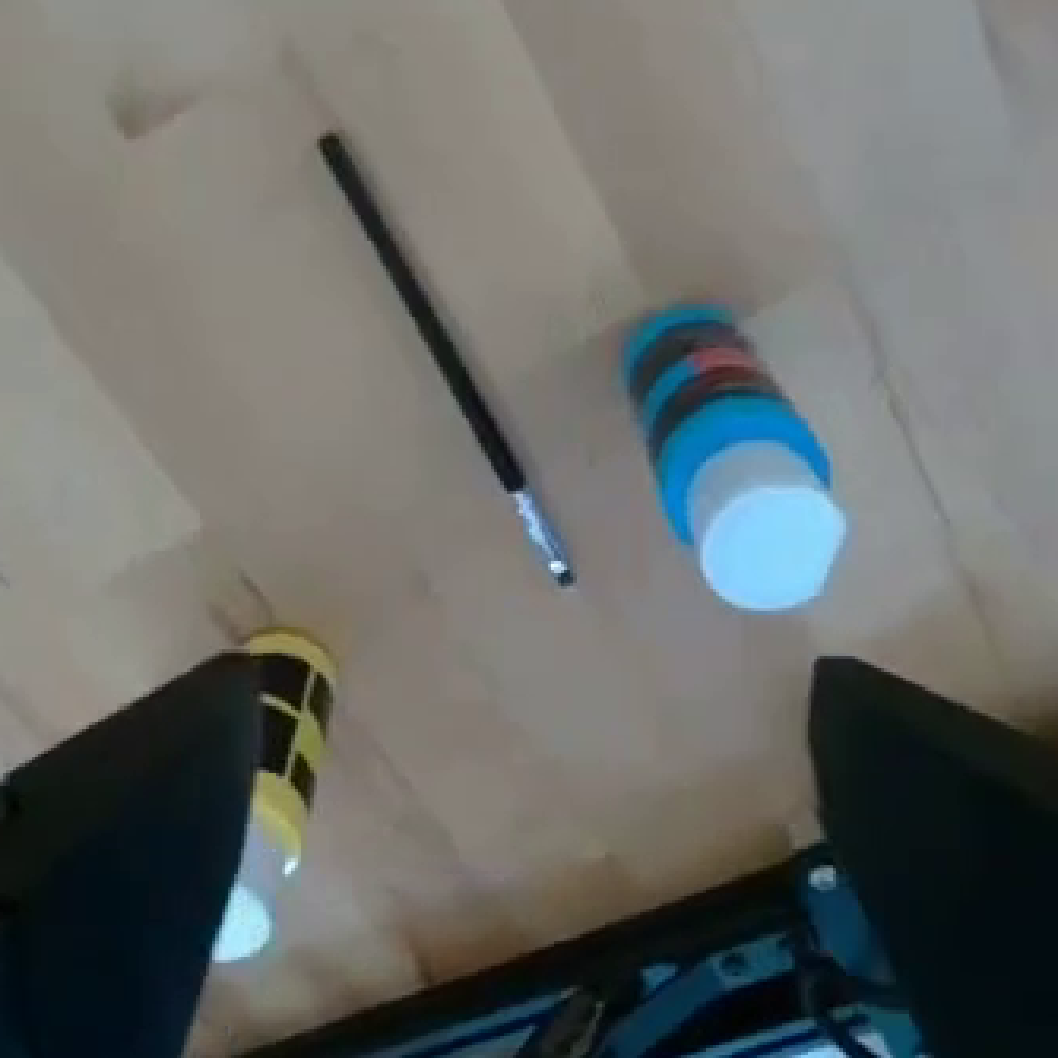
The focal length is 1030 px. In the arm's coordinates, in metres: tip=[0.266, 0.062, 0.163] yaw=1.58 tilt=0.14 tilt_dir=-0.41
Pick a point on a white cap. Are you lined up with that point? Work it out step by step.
White cap: at (764, 517)
Going straight down, the gripper lands at: (529, 277)
Gap right in the picture ≈ 0.042 m
Gap up in the picture ≈ -0.018 m
Picture right, in the arm's axes = (cos(yaw), sin(yaw)) = (cos(1.58), sin(1.58)) = (-0.009, 1.000)
Picture up, in the arm's axes = (-sin(yaw), cos(yaw)) = (-1.000, -0.009)
Move = gap right · picture right + gap up · picture up = 0.042 · (-0.009, 1.000) + (-0.018) · (-1.000, -0.009) = (0.018, 0.042) m
New position = tip + move = (0.266, 0.062) + (0.018, 0.042) = (0.284, 0.104) m
Distance to move = √(0.018² + 0.042²) = 0.046 m
Lined up (within 0.02 m)? 0.046 ≥ 0.02, so no
